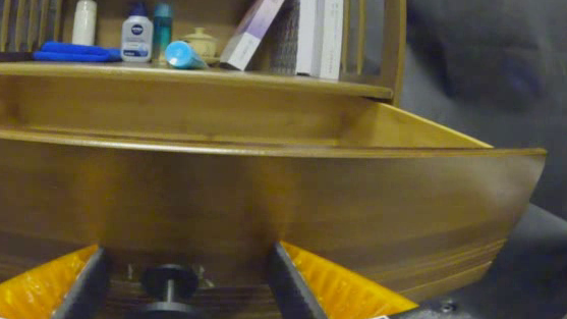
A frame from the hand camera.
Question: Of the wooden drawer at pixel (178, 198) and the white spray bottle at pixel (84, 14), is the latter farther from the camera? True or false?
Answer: True

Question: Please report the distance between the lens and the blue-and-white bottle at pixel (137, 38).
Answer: Somewhere near 53.8 cm.

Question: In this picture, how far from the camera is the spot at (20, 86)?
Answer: I'd estimate 31.0 cm.

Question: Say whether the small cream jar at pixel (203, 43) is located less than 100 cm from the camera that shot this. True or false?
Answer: True

